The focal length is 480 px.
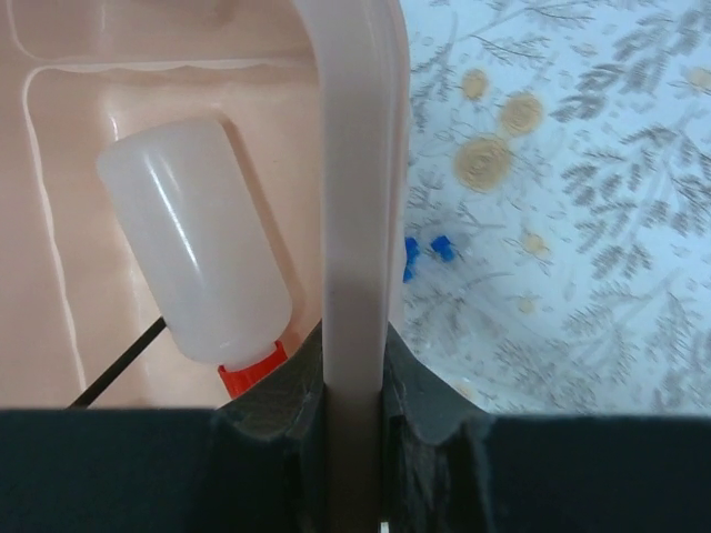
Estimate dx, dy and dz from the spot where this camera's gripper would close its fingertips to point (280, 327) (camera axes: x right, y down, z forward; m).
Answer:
(-0.035, 0.009, 0.078)

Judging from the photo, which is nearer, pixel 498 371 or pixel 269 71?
pixel 269 71

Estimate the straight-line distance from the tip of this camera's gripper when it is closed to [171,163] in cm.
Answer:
12.1

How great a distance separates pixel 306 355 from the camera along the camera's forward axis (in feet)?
0.358

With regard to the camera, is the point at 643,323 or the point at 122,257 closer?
the point at 122,257

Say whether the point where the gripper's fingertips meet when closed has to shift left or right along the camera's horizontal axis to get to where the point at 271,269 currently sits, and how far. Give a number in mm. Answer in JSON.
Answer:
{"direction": "left", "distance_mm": 39}

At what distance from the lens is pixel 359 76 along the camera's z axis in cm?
7.7

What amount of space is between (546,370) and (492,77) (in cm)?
20.4

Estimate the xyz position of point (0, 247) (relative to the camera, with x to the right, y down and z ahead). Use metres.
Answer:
(-0.166, -0.009, 0.224)

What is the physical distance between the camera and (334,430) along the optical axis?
0.308 feet

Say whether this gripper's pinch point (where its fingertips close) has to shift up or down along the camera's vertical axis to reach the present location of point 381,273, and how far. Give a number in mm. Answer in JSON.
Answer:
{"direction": "up", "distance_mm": 19}

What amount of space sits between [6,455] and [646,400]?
347mm

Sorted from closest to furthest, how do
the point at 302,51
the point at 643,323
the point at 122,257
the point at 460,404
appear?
the point at 460,404
the point at 302,51
the point at 122,257
the point at 643,323

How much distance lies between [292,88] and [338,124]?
0.156 m

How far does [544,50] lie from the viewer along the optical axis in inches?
12.59

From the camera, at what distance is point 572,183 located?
0.314m

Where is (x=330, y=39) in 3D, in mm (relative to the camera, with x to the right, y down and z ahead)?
(-4, -36, 76)

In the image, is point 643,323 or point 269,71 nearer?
point 269,71

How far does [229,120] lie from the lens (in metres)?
0.232

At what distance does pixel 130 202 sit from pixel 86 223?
0.062m

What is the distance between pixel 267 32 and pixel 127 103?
0.084 meters

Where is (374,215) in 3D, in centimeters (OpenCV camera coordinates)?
(0.3, -0.9, 8.4)

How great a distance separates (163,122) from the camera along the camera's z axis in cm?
23.8

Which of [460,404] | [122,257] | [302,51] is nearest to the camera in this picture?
[460,404]

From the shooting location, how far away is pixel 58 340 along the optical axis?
9.85 inches

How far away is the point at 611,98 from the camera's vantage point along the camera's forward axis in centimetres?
30.6

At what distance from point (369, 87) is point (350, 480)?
0.075m
